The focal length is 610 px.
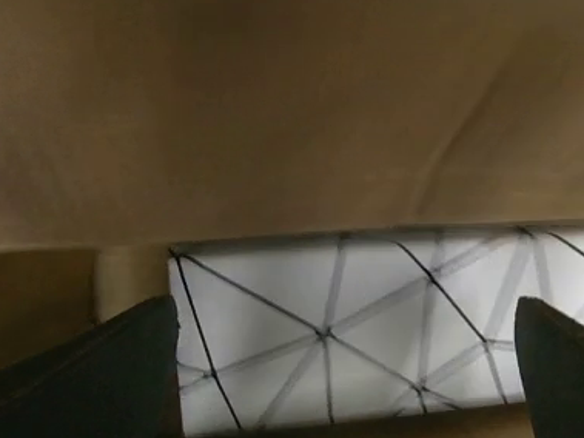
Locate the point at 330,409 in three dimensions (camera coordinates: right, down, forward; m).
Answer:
(0.013, 0.063, 0.197)

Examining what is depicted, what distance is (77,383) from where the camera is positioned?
0.340 feet

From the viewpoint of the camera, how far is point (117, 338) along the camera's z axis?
0.120 metres

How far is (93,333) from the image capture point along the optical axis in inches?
4.71

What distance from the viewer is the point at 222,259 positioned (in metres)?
0.190

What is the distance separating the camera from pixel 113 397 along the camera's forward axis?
116mm

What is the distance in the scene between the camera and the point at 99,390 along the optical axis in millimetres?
111

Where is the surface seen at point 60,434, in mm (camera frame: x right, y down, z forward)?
(-36, 34, 98)

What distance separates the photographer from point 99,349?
11.2 centimetres

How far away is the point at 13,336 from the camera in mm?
161

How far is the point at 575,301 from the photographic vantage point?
0.204 metres
